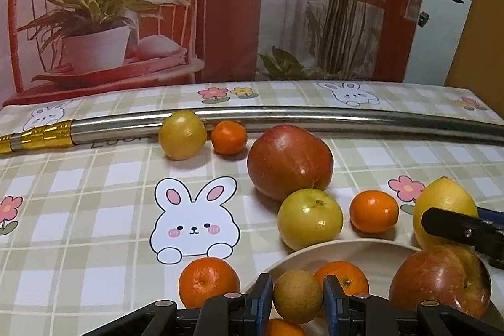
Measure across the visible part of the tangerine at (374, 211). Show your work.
True span ≈ 4.0 cm
Edge pixels: (349, 211), (398, 211)
Span in pixels = 398 - 349 = 49 px
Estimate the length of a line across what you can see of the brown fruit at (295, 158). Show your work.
True span ≈ 6.8 cm
Edge pixels: (248, 172), (329, 149)
Span in pixels = sqrt((329 - 248)^2 + (172 - 149)^2) = 84 px
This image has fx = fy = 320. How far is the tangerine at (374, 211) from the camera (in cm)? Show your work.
Distance = focal length * true span / span in pixels = 320 * 4.0 / 49 = 26.1 cm
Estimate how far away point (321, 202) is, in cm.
22.0
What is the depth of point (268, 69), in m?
0.642
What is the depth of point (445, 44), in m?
0.929
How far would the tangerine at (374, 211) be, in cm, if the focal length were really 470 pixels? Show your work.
Distance = focal length * true span / span in pixels = 470 * 4.0 / 49 = 38.4 cm
